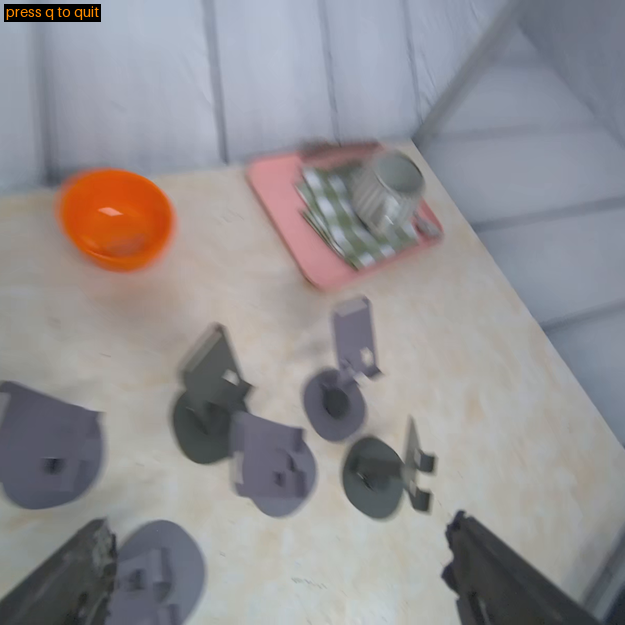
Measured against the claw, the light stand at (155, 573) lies left.
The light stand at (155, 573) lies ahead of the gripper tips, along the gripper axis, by 4.7 in.
